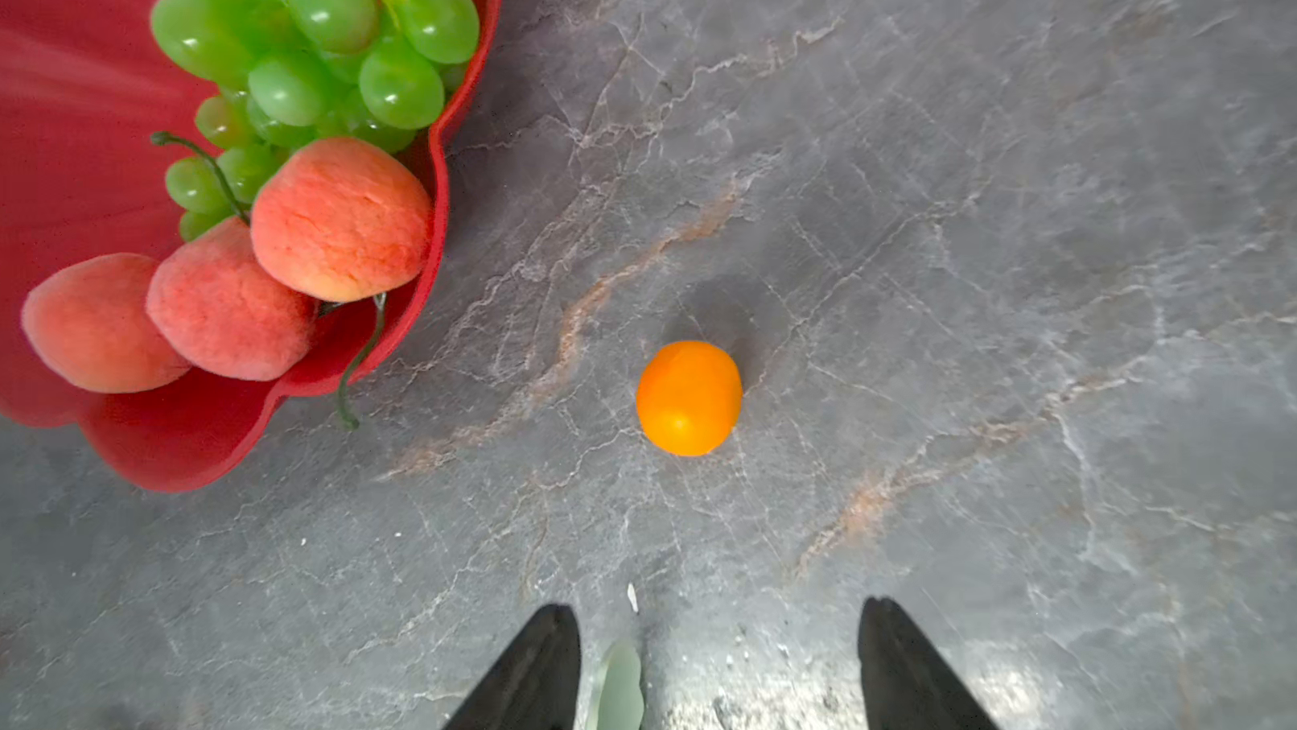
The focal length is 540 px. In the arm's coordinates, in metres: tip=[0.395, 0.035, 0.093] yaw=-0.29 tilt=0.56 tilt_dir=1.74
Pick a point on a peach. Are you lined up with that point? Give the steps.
Peach: at (92, 334)
Going straight down, the gripper lands at: (778, 493)
Offset right in the image ≈ -0.204 m
Offset up in the image ≈ 0.049 m
Image right, in the arm's axes = (cos(yaw), sin(yaw)) = (cos(-0.29), sin(-0.29)) = (0.958, -0.286)
Image up, in the arm's axes = (-sin(yaw), cos(yaw)) = (0.286, 0.958)
Move = offset right * image right + offset up * image up = -0.204 * (0.958, -0.286) + 0.049 * (0.286, 0.958) = (-0.181, 0.105) m
Target = tip + move = (0.395, 0.035) + (-0.181, 0.105) = (0.214, 0.140) m
Distance to move = sqrt((-0.181)^2 + 0.105^2) = 0.209 m
Lined up (within 0.02 m)? 0.209 >= 0.02, so no
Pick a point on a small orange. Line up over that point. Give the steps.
Small orange: at (693, 388)
Going straight down, the gripper lands at: (778, 493)
Offset right in the image ≈ -0.019 m
Offset up in the image ≈ 0.034 m
Image right, in the arm's axes = (cos(yaw), sin(yaw)) = (cos(-0.29), sin(-0.29)) = (0.958, -0.286)
Image up, in the arm's axes = (-sin(yaw), cos(yaw)) = (0.286, 0.958)
Move = offset right * image right + offset up * image up = -0.019 * (0.958, -0.286) + 0.034 * (0.286, 0.958) = (-0.008, 0.038) m
Target = tip + move = (0.395, 0.035) + (-0.008, 0.038) = (0.387, 0.073) m
Distance to move = sqrt((-0.008)^2 + 0.038^2) = 0.039 m
Lined up before the move (within 0.02 m)? 0.039 >= 0.02, so no
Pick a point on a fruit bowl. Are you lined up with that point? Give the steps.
Fruit bowl: at (76, 55)
Going straight down, the gripper lands at: (778, 493)
Offset right in the image ≈ -0.283 m
Offset up in the image ≈ 0.155 m
Image right, in the arm's axes = (cos(yaw), sin(yaw)) = (cos(-0.29), sin(-0.29)) = (0.958, -0.286)
Image up, in the arm's axes = (-sin(yaw), cos(yaw)) = (0.286, 0.958)
Move = offset right * image right + offset up * image up = -0.283 * (0.958, -0.286) + 0.155 * (0.286, 0.958) = (-0.227, 0.229) m
Target = tip + move = (0.395, 0.035) + (-0.227, 0.229) = (0.168, 0.264) m
Distance to move = sqrt((-0.227)^2 + 0.229^2) = 0.322 m
Lined up (within 0.02 m)? 0.322 >= 0.02, so no
